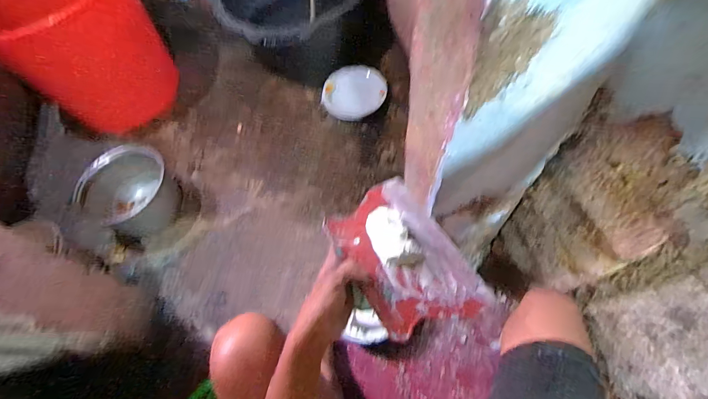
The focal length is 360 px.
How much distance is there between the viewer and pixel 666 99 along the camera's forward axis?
1.165ft

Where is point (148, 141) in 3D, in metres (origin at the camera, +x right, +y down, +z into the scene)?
(-0.570, -0.160, 1.004)

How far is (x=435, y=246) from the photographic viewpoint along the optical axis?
1.575ft

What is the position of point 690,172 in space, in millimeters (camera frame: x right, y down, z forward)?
(331, -26, 356)

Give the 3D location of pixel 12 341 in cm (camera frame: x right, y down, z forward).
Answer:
(-53.5, 22.2, 56.8)

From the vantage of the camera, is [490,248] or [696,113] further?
[490,248]

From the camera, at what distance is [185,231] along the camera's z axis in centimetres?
103.8

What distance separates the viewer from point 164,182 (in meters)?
1.031

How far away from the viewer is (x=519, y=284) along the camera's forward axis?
2.800 feet

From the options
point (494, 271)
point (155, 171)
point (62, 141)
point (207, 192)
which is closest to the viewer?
point (62, 141)

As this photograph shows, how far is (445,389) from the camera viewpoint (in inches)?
31.24

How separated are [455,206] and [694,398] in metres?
0.412

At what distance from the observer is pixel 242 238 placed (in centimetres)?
104.5

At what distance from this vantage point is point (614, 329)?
2.026 ft

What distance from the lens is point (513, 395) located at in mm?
576

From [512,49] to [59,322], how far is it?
2.785 feet

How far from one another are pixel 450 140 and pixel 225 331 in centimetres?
36.7

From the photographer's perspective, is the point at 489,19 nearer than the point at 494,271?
Yes

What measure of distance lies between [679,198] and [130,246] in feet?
3.557

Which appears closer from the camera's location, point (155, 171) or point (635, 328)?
point (635, 328)

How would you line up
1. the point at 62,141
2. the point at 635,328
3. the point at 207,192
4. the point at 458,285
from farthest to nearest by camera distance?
the point at 207,192 > the point at 62,141 > the point at 635,328 > the point at 458,285

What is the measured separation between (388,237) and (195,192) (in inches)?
32.79

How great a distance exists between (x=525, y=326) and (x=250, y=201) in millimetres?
791
